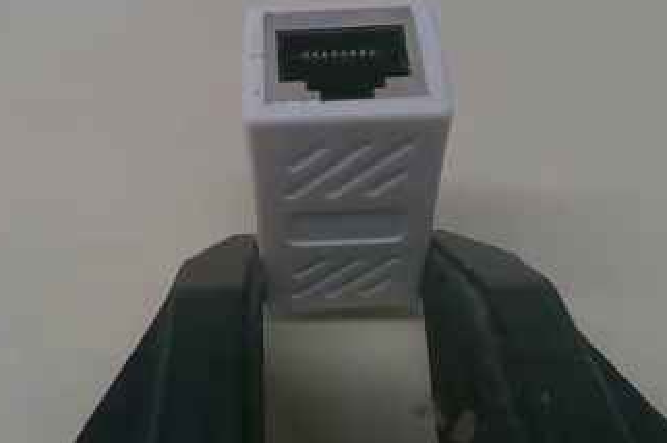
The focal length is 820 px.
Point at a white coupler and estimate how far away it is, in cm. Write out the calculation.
Position in the image: (340, 154)
Edges: (251, 163), (443, 154)
Size in pixels = √((443 - 251)² + (163 - 154)²) = 192 px
Physical size ≈ 2.0 cm
Depth = focal length · physical size / size in pixels = 820 · 2.0 / 192 = 8.5 cm
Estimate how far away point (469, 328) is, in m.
0.08
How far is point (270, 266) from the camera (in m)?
0.10
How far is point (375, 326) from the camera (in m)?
0.11
